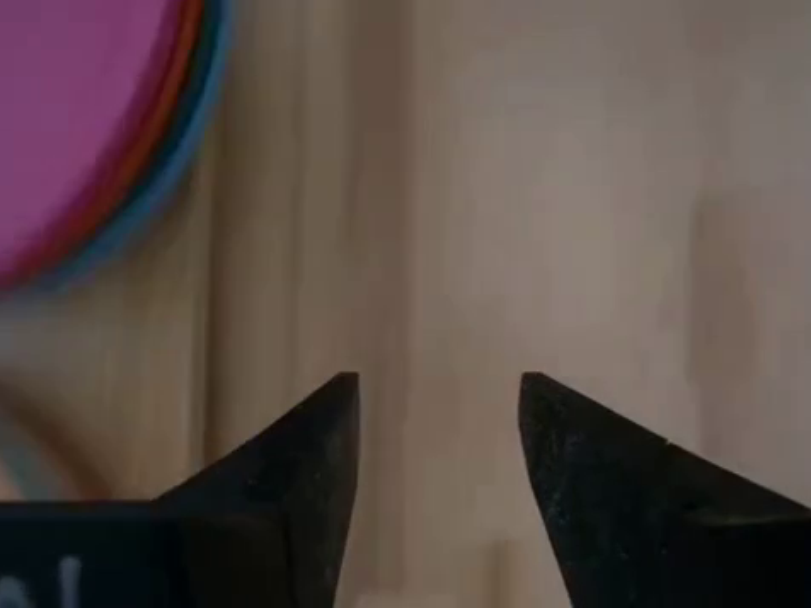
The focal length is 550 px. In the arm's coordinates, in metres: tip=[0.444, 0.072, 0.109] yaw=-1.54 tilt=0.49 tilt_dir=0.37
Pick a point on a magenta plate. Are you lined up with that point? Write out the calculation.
Magenta plate: at (4, 133)
Where the gripper would land: (474, 387)
Offset right in the picture ≈ -0.119 m
Offset up in the picture ≈ 0.070 m
Picture right, in the arm's axes = (cos(yaw), sin(yaw)) = (cos(-1.54), sin(-1.54)) = (0.031, -1.000)
Picture up, in the arm's axes = (-sin(yaw), cos(yaw)) = (1.000, 0.031)
Move = offset right · picture right + offset up · picture up = -0.119 · (0.031, -1.000) + 0.070 · (1.000, 0.031) = (0.066, 0.121) m
New position = tip + move = (0.444, 0.072) + (0.066, 0.121) = (0.510, 0.193) m
Length of the move = √(0.066² + 0.121²) = 0.138 m
Lined up (within 0.02 m)? 0.138 ≥ 0.02, so no
